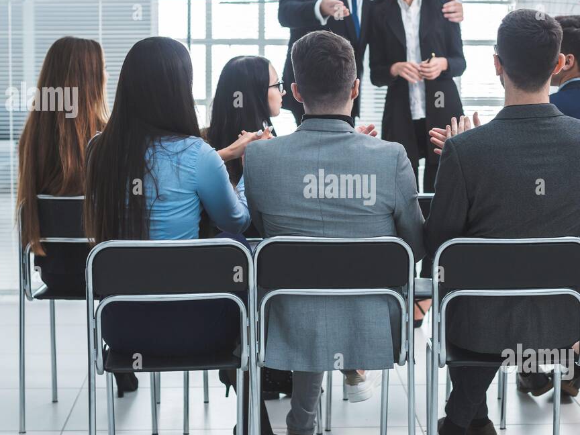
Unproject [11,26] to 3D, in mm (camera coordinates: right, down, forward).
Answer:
(-1426, -981, 4943)

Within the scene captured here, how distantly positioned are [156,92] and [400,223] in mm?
739

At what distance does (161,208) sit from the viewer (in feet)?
8.45

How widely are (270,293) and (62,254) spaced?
1.13 meters

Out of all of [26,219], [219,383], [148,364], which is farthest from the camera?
[219,383]

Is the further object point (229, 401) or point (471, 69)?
point (471, 69)

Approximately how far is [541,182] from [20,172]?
1766 mm

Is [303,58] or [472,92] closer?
[303,58]

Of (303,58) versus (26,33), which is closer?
(303,58)

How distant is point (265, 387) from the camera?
11.4 feet

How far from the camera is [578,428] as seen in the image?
3.15 metres

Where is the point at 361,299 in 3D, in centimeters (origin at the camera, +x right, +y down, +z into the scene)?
(19, 21, 246)

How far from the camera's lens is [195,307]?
98.3 inches

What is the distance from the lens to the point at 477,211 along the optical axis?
8.15 feet

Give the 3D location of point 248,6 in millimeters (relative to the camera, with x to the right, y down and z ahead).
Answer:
(-216, -1092, 4914)

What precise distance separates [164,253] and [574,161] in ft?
3.54

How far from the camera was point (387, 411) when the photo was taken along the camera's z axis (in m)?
2.65

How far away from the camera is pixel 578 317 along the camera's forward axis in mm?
2480

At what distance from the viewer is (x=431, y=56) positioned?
4.05 meters

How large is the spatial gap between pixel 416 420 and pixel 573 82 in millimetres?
1280

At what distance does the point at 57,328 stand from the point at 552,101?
256 cm

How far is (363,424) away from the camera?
128 inches

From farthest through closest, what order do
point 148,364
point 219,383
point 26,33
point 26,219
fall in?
point 26,33 → point 219,383 → point 26,219 → point 148,364
